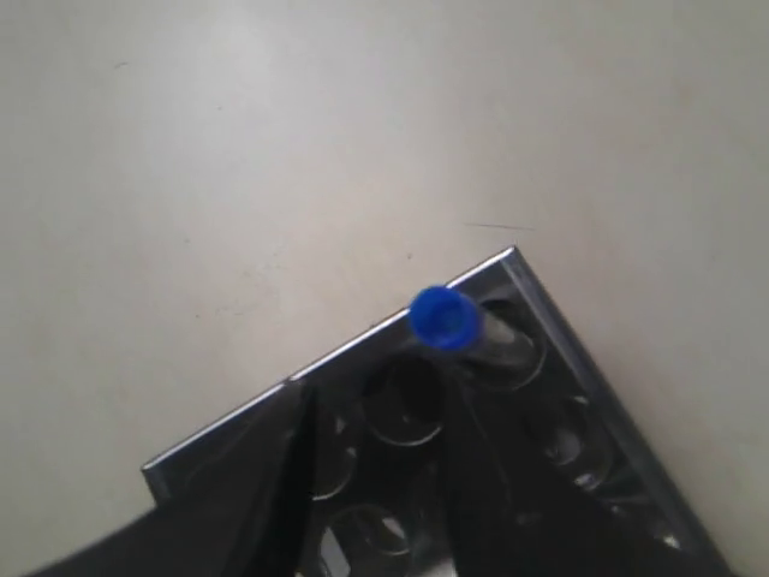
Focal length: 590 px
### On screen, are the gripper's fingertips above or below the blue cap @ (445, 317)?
Below

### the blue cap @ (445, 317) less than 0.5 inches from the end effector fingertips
No

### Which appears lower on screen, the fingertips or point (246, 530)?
Point (246, 530)

